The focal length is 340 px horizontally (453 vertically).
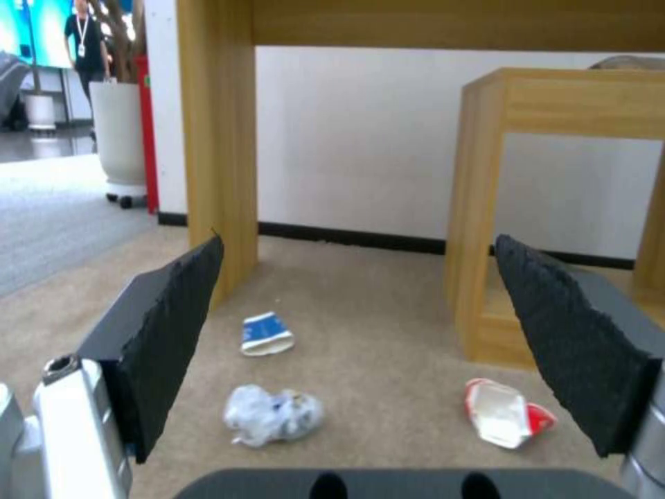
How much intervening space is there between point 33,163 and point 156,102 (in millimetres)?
2275

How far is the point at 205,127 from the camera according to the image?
2.731 ft

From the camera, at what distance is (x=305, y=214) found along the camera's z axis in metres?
1.428

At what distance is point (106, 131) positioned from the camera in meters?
1.679

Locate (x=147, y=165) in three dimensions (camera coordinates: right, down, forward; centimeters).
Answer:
(-91.6, -31.1, 166.3)

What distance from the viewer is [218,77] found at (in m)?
0.879

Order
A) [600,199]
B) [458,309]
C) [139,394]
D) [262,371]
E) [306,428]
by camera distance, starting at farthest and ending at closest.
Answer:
[600,199], [458,309], [262,371], [306,428], [139,394]

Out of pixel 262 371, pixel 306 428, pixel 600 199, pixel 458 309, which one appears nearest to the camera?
pixel 306 428

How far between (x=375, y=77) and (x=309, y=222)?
20.03 inches

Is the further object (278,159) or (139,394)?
(278,159)

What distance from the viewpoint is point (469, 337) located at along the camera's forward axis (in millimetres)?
761

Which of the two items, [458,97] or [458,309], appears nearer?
[458,309]

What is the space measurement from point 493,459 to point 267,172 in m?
1.147

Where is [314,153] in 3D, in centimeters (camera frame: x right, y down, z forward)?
(-7.6, -29.3, 137.8)

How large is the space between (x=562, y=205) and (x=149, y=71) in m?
1.707

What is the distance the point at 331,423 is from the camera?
600mm

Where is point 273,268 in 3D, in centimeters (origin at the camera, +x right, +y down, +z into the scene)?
(-20.4, 5.1, 117.0)

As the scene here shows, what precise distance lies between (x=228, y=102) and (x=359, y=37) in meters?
0.413

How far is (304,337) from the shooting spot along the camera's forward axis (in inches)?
32.59

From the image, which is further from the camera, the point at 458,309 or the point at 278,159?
the point at 278,159

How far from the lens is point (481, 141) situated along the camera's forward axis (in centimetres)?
74.8

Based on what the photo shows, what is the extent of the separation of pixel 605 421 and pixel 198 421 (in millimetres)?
623

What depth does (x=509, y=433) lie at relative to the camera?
0.540m
